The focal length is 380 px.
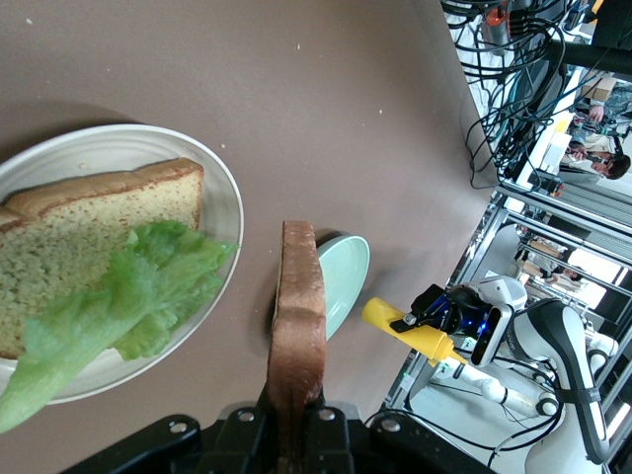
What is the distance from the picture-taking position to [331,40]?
34.0 centimetres

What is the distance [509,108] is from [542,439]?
26.76 inches

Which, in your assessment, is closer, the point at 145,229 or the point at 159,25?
the point at 159,25

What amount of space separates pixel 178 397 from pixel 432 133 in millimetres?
529

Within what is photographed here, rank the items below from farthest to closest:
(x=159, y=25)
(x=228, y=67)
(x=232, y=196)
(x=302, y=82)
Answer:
(x=302, y=82)
(x=232, y=196)
(x=228, y=67)
(x=159, y=25)

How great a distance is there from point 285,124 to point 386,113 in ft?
0.605

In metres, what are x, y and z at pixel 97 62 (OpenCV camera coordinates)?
(-0.120, -0.096, 0.204)

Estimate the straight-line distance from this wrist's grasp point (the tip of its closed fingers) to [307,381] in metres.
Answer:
0.050

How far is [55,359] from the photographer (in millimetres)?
194

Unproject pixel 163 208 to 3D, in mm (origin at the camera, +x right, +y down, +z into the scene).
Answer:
(-103, -22, 252)

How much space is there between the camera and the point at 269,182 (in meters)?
0.361

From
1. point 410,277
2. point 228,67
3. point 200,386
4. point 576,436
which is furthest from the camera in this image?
point 410,277

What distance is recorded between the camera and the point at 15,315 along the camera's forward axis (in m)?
0.207

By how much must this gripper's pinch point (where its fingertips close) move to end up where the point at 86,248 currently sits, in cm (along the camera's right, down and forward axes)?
(-12.6, -5.8, 5.7)

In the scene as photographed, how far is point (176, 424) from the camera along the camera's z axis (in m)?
0.109

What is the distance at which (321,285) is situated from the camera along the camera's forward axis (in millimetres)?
152

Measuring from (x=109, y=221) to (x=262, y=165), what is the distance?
149 mm

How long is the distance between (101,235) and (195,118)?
0.102 m

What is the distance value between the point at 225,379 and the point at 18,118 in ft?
1.167

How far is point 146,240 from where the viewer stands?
24.7cm

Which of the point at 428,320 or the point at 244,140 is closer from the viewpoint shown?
the point at 244,140

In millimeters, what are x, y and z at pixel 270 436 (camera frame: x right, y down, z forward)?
(-16, 62, 121)

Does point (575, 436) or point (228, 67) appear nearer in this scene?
point (228, 67)

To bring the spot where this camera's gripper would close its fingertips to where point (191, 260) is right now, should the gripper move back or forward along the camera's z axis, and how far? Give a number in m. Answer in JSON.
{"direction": "forward", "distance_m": 0.110}

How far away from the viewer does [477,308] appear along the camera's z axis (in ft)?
1.984

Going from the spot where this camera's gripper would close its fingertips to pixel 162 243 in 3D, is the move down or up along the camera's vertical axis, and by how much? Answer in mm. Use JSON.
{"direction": "up", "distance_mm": 61}

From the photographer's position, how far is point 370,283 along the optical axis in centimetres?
72.1
